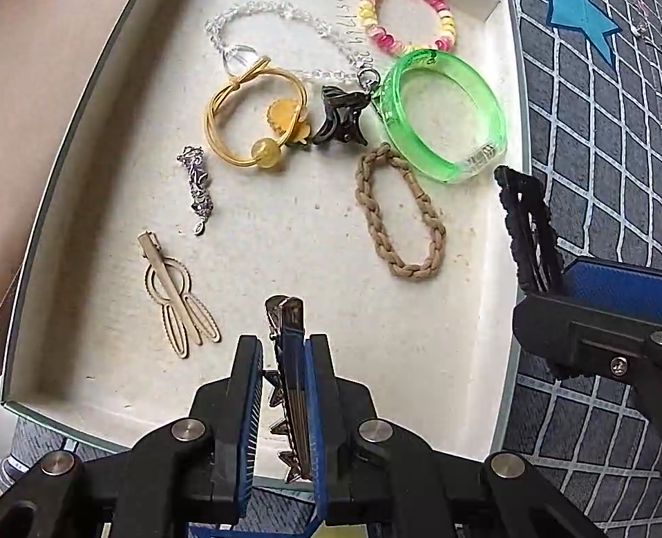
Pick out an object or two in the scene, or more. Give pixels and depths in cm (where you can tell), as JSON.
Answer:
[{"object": "yellow hair tie", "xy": [251, 118]}, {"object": "grey checked tablecloth", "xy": [625, 110], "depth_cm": 28.2}, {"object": "green bangle", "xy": [442, 118]}, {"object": "beige hairpin", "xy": [177, 298], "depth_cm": 17.3}, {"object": "shallow white-lined tray", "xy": [87, 126], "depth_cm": 15.3}, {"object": "braided brown bracelet", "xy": [401, 216]}]

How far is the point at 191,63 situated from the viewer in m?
0.190

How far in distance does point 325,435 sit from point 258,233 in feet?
0.399

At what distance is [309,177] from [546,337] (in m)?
0.127

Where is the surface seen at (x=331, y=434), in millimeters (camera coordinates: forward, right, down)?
(82, 1, 33)

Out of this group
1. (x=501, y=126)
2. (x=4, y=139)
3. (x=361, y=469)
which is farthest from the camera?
(x=4, y=139)

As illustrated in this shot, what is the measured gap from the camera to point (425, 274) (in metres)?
0.201

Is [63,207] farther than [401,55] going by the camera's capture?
No

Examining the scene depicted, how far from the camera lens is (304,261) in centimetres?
19.1

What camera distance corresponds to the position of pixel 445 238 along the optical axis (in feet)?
0.697

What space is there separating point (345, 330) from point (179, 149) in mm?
113

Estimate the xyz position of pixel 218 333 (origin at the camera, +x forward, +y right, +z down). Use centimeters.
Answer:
(17.7, -4.8, 2.8)

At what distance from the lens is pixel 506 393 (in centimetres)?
17.9

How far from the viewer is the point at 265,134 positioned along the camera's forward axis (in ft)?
0.636

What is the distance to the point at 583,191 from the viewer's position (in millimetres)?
250

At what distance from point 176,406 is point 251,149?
0.122 m

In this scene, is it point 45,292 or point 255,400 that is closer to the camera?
point 255,400

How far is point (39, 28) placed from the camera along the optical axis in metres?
0.286
